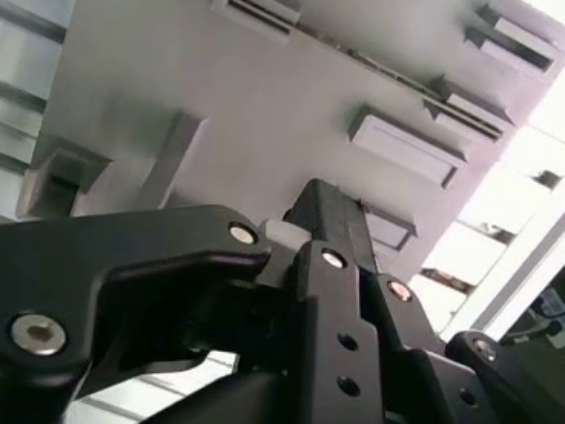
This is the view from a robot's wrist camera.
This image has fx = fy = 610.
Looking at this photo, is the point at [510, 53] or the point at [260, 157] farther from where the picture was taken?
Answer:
the point at [260, 157]
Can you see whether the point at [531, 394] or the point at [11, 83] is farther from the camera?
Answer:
the point at [11, 83]
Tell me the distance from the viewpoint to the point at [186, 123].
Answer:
about 30.0 centimeters
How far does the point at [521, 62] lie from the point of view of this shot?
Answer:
about 26.5 centimeters
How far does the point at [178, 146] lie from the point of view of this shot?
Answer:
about 27.8 centimeters
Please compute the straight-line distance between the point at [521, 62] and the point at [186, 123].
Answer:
about 15.5 centimeters
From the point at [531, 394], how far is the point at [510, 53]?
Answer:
about 18.9 centimeters
